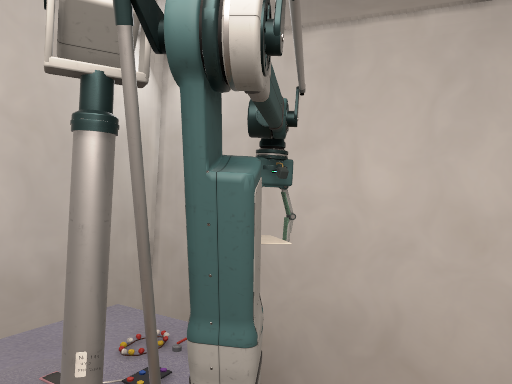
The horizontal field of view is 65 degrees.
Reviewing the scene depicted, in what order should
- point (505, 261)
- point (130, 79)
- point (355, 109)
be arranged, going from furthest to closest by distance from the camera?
point (355, 109), point (505, 261), point (130, 79)

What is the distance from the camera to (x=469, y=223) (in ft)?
7.294

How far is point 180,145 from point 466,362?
7.793ft

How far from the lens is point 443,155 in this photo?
2.289 m

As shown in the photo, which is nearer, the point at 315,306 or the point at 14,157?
the point at 14,157

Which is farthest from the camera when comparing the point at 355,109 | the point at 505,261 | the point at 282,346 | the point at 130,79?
the point at 282,346

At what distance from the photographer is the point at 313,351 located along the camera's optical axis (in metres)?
2.629

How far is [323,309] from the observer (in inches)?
102.45

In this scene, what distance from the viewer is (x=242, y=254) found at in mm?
506

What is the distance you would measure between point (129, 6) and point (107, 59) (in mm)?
189

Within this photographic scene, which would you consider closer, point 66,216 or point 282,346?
point 66,216

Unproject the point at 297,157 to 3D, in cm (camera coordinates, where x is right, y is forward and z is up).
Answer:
(27.8, 270.3, 23.1)

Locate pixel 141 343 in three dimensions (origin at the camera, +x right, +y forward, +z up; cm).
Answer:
(-54.6, 192.6, -72.2)

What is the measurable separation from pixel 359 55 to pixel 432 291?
4.859 ft

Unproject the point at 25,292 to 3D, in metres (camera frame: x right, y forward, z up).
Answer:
(-1.334, 2.338, -0.582)

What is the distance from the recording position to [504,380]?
7.005 ft

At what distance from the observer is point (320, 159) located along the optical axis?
262.8 centimetres

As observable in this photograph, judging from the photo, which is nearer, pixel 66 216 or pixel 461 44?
pixel 461 44

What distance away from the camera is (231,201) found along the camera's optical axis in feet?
1.591

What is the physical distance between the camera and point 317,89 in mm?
2646

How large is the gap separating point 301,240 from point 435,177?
909mm

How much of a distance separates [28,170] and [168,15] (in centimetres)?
225.3

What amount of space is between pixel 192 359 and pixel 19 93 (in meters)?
2.219
